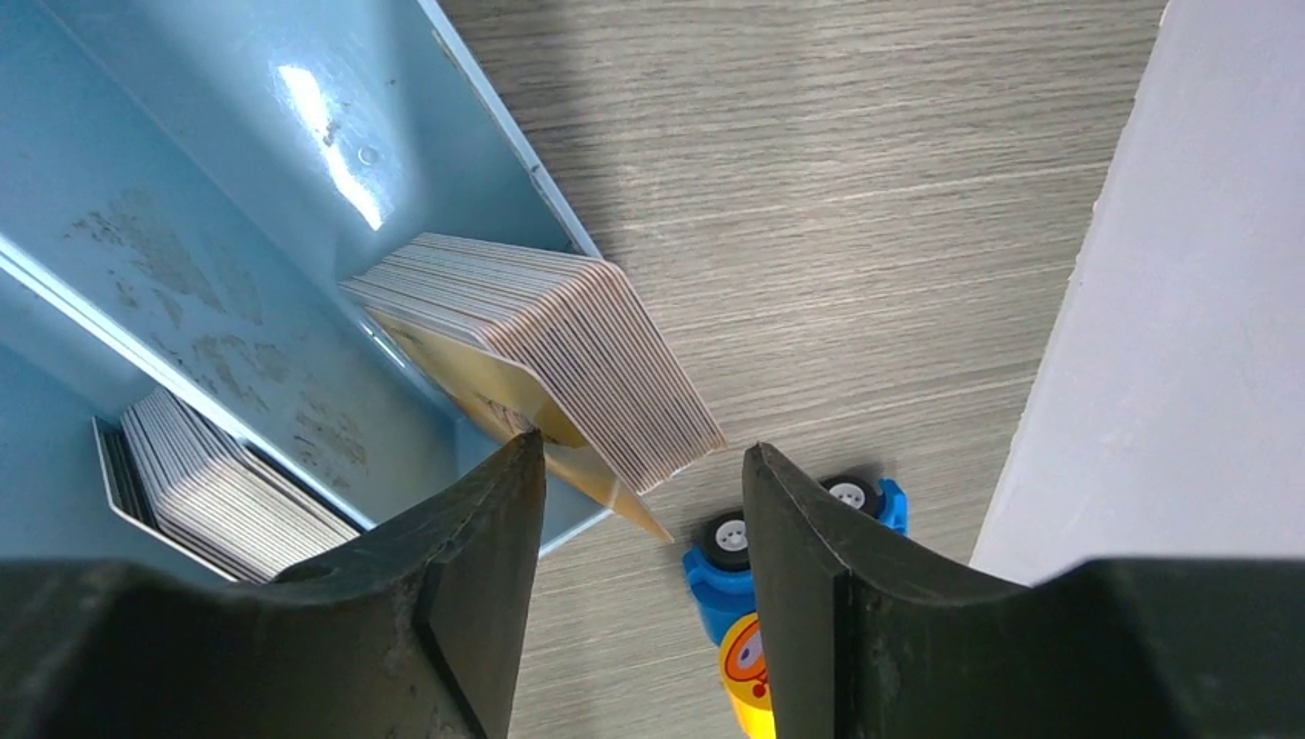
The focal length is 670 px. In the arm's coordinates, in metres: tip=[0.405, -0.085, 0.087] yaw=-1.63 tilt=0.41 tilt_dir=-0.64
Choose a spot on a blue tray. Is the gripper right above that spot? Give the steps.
Blue tray: at (186, 187)
Where the gripper would land: (592, 305)
Gap right in the image ≈ -0.089 m
Gap up in the image ≈ 0.053 m
Image right, in the arm's axes = (cos(yaw), sin(yaw)) = (cos(-1.63), sin(-1.63)) = (-0.059, -0.998)
Image up, in the arm's axes = (-sin(yaw), cos(yaw)) = (0.998, -0.059)
Move = gap right · image right + gap up · image up = -0.089 · (-0.059, -0.998) + 0.053 · (0.998, -0.059) = (0.058, 0.086) m
New position = tip + move = (0.405, -0.085) + (0.058, 0.086) = (0.463, 0.001) m
Length of the move = √(0.058² + 0.086²) = 0.104 m
Lined up (within 0.02 m)? 0.104 ≥ 0.02, so no
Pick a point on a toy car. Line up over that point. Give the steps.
Toy car: at (728, 595)
Where the gripper would land: (592, 305)
Gap right in the image ≈ 0.045 m
Gap up in the image ≈ -0.120 m
Image right, in the arm's axes = (cos(yaw), sin(yaw)) = (cos(-1.63), sin(-1.63)) = (-0.059, -0.998)
Image up, in the arm's axes = (-sin(yaw), cos(yaw)) = (0.998, -0.059)
Move = gap right · image right + gap up · image up = 0.045 · (-0.059, -0.998) + (-0.120) · (0.998, -0.059) = (-0.122, -0.038) m
New position = tip + move = (0.405, -0.085) + (-0.122, -0.038) = (0.283, -0.123) m
Length of the move = √((-0.122)² + (-0.038)²) = 0.128 m
Lined up before the move (within 0.02 m)? 0.128 ≥ 0.02, so no
